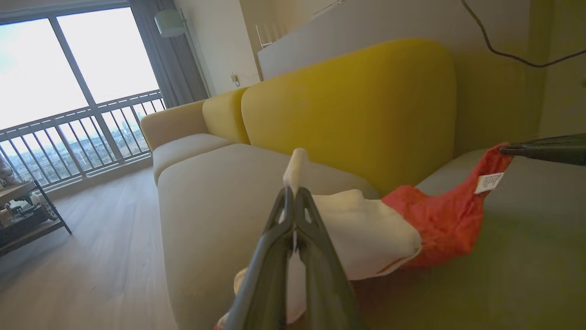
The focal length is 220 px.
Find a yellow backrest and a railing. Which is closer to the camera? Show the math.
Yellow backrest: at (360, 108), depth ≈ 62.7 cm
Railing: at (62, 147), depth ≈ 273.8 cm
Compare the depths: 62.7 < 273.8
Answer: yellow backrest
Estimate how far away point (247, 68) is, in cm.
183.3
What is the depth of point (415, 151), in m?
0.62
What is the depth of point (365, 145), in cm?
65.8
